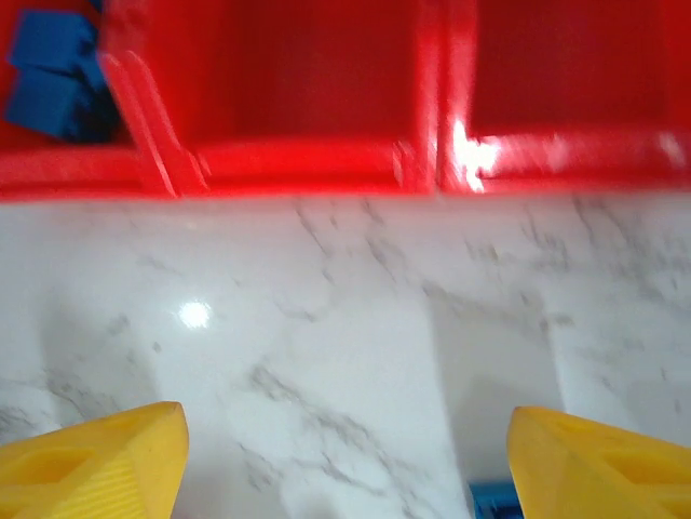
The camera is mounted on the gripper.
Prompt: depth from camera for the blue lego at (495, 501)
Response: 16.8 cm.

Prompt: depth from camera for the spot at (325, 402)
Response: 20.7 cm.

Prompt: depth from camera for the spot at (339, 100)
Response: 22.7 cm.

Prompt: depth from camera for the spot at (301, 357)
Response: 21.2 cm.

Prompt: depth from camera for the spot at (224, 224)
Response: 23.0 cm.

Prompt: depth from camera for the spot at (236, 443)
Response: 21.1 cm.

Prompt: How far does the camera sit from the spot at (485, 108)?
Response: 21.4 cm.

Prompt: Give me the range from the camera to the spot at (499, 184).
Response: 17.7 cm.

